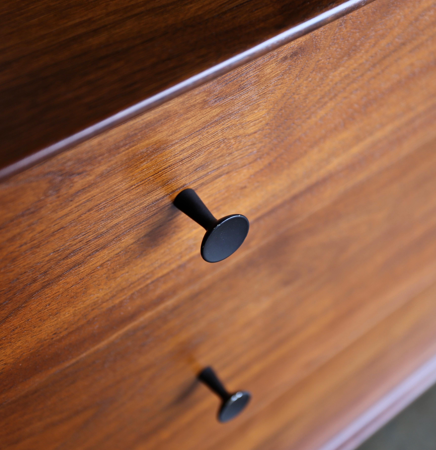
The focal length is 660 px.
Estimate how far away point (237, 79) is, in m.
0.29
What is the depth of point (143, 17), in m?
0.30
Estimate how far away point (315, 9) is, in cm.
28.7
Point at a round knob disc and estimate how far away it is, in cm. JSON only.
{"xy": [224, 238], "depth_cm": 31.0}
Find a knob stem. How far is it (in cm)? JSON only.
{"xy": [195, 209], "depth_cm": 31.0}
